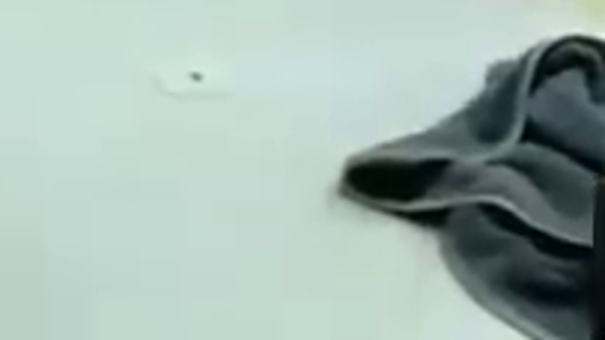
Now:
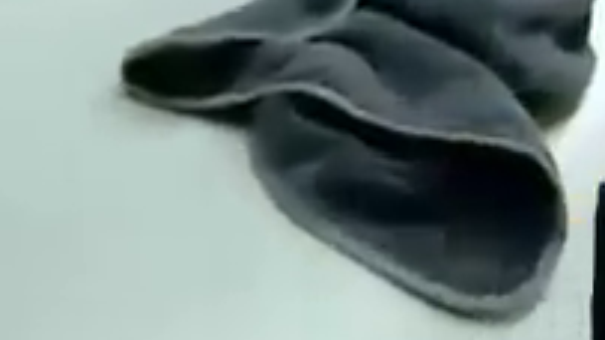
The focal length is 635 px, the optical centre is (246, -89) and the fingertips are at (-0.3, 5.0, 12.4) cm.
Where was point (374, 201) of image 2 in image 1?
[540, 290]
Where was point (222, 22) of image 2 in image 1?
[413, 141]
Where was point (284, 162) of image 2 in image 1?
[471, 257]
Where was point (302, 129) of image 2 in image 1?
[488, 232]
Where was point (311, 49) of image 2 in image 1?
[489, 170]
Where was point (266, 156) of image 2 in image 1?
[456, 251]
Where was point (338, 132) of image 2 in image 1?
[516, 236]
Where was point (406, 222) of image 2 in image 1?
[560, 306]
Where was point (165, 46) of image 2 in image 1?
[377, 158]
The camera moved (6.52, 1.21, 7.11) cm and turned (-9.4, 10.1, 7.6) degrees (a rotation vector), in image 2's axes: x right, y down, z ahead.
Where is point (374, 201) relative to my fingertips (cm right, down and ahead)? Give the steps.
Same point in image 1: (540, 290)
Lens distortion: too large to triangulate
Depth by eye ~ 21.7 cm
Right of the camera ~ 4.8 cm
Down from the camera ~ 10.8 cm
Offset = (right, down, depth) - fingertips = (4.8, 10.8, 21.7) - (-0.3, 5.0, 12.4) = (5.1, 5.8, 9.3) cm
Would the fingertips close on that exact spot? no
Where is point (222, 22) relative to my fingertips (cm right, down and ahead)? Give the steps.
Same point in image 1: (413, 141)
Lens distortion: too large to triangulate
Depth by eye ~ 34.3 cm
Right of the camera = (x - centre x) * depth / focal length = (222 - 246) * 34.3 / 635 = -1.3 cm
Down from the camera = (y - centre y) * depth / focal length = (22 - (-89)) * 34.3 / 635 = 6.0 cm
Offset = (right, down, depth) - fingertips = (-1.3, 6.0, 34.3) - (-0.3, 5.0, 12.4) = (-1.0, 1.0, 21.9) cm
Would the fingertips close on that exact spot? no
